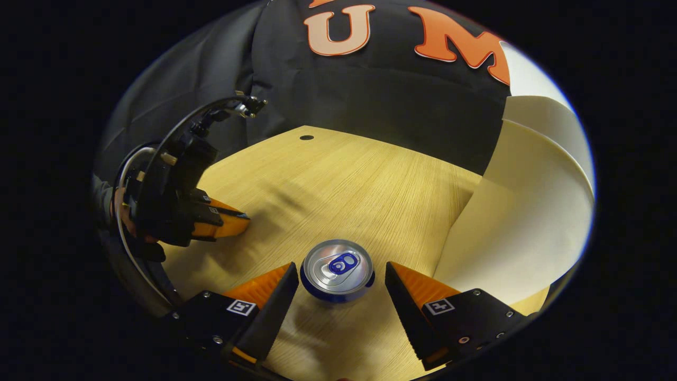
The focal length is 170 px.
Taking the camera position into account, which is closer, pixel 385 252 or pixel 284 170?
pixel 385 252

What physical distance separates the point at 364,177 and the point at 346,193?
75 millimetres

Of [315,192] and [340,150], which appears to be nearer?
[315,192]

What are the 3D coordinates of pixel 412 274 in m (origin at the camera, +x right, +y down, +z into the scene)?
(0.058, 0.073, 0.113)

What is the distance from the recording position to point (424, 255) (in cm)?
20.6

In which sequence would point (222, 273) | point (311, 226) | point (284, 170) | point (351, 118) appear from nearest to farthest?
point (222, 273) → point (311, 226) → point (284, 170) → point (351, 118)

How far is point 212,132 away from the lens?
494 mm

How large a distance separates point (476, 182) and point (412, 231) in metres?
0.32

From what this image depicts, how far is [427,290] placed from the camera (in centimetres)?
8.6

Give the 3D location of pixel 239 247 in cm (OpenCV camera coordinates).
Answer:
(-14.4, 8.7, 20.1)

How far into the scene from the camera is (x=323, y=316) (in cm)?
14.0

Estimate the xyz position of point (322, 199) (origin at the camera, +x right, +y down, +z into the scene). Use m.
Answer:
(-0.031, 0.010, 0.298)

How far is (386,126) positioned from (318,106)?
0.863 feet

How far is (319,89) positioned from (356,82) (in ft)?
0.46

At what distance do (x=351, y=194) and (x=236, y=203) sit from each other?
0.720 feet

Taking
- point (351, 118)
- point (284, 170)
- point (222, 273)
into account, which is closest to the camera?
point (222, 273)

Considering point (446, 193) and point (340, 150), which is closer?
point (446, 193)

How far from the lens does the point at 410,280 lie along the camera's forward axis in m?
0.10

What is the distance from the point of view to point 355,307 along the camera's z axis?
14.9 centimetres

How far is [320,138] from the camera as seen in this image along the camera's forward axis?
0.52 m

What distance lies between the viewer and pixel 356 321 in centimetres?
13.5

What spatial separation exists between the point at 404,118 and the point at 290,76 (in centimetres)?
46.0

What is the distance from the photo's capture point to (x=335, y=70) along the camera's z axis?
41.4 centimetres
